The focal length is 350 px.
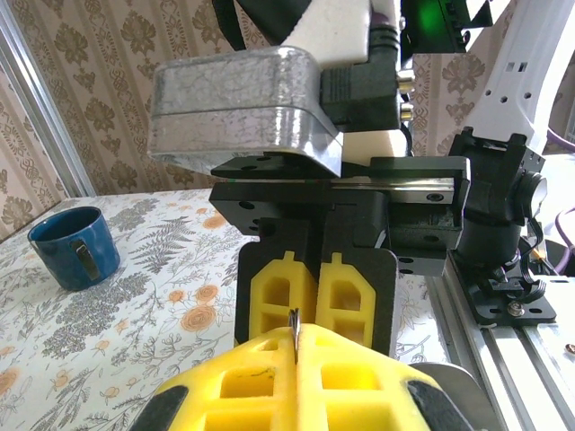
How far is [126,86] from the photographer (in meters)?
0.682

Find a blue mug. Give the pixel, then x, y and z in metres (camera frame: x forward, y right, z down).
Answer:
(75, 247), at (0.428, -0.266, 0.039)

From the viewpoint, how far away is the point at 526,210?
32.0cm

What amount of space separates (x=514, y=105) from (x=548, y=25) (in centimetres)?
6.8

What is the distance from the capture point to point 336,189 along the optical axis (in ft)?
0.426

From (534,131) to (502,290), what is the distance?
15.5 cm

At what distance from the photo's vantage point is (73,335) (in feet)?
1.303

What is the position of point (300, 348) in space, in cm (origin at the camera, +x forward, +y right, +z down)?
(7.6, 0.2, 2.9)

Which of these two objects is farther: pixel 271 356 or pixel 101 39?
pixel 101 39

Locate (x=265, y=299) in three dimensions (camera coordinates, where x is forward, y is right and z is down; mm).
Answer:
(128, -9, 31)

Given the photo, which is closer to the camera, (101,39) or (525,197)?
(525,197)

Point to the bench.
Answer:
(136, 333)

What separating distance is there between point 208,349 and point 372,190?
29.3 centimetres

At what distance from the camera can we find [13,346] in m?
0.396

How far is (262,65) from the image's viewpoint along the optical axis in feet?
0.242

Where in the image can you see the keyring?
[294, 321]

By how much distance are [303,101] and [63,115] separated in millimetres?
841

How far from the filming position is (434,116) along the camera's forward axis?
631mm

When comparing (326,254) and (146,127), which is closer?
(326,254)

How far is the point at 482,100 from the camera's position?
0.334 m
